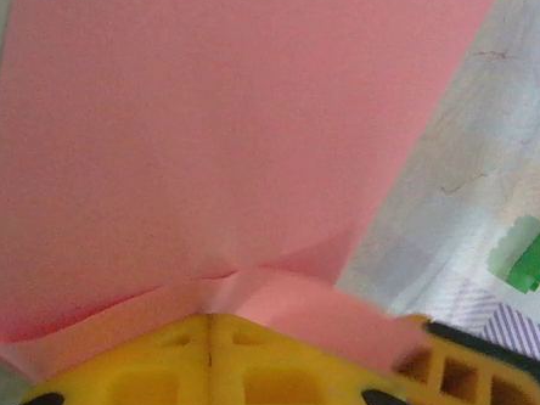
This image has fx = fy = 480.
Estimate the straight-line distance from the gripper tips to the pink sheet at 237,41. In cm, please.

5.9 centimeters

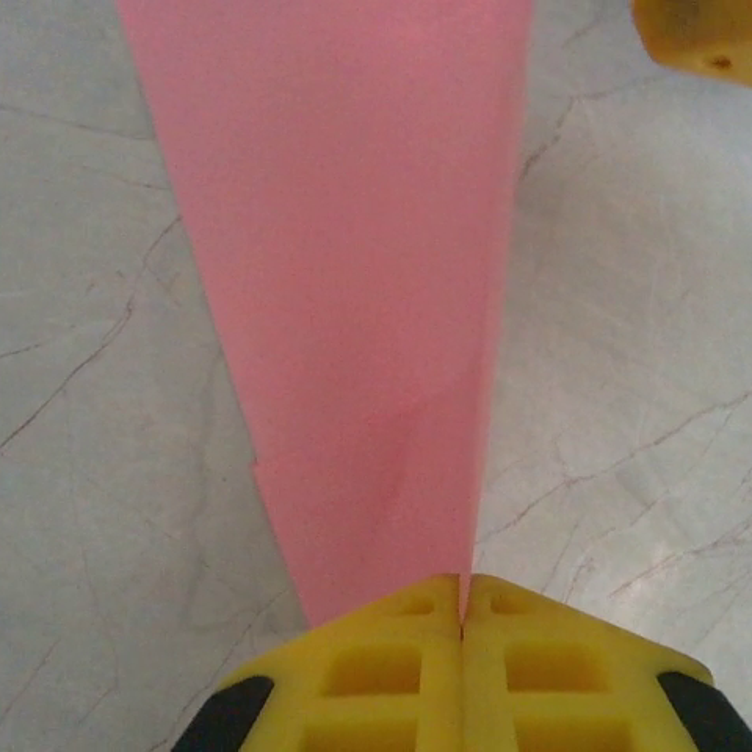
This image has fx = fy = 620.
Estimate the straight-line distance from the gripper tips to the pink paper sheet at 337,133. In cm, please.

9.8 centimeters

